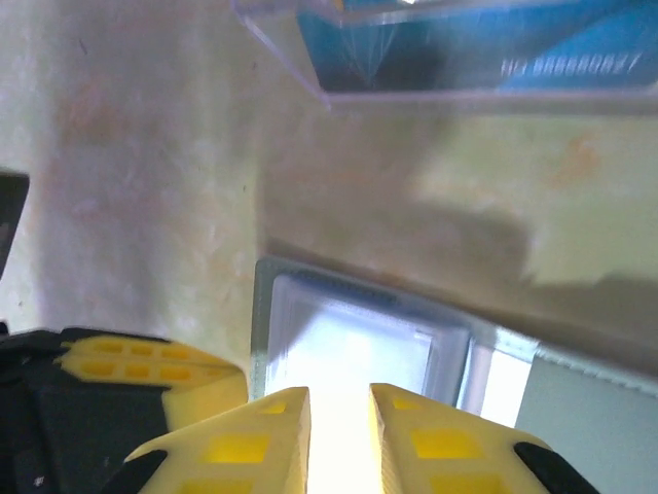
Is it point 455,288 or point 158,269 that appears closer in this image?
point 455,288

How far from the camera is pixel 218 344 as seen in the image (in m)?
0.191

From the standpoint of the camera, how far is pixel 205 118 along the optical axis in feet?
0.564

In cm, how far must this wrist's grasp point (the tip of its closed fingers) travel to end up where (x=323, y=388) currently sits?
5.4

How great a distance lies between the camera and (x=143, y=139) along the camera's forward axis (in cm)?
19.7

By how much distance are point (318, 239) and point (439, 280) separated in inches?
1.87

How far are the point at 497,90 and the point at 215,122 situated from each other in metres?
0.113

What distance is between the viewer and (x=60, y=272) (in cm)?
27.0

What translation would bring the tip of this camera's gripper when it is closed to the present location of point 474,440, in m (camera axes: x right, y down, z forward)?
(0.023, -0.003, -0.025)

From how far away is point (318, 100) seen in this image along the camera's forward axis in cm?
14.0

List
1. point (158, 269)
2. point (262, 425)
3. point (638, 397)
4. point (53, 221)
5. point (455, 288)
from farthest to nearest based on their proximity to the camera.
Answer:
point (53, 221), point (158, 269), point (455, 288), point (638, 397), point (262, 425)

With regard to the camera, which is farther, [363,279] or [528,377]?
[363,279]

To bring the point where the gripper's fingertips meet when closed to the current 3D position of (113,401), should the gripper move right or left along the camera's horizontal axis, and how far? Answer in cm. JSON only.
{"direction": "left", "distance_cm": 6.6}

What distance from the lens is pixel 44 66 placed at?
9.31 inches

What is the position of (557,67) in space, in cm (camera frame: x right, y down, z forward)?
(5.2, -4.2, 9.2)

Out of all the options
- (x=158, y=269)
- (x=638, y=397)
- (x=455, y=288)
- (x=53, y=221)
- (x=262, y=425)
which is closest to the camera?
(x=262, y=425)

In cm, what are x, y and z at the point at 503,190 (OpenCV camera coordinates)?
(4.8, -1.6, 11.3)

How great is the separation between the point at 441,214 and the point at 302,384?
80 mm

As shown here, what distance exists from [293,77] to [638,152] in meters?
0.108

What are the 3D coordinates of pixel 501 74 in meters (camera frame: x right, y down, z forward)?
(0.043, -0.044, 0.101)

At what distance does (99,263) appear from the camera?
239 mm

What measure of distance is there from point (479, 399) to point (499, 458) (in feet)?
0.205

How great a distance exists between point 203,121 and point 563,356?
15.9 centimetres

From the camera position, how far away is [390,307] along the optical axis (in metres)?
0.130

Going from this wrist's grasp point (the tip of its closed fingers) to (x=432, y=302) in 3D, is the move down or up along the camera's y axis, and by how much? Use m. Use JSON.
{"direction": "up", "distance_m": 0.019}

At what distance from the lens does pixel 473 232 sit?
119 mm

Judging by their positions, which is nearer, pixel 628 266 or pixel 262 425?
pixel 262 425
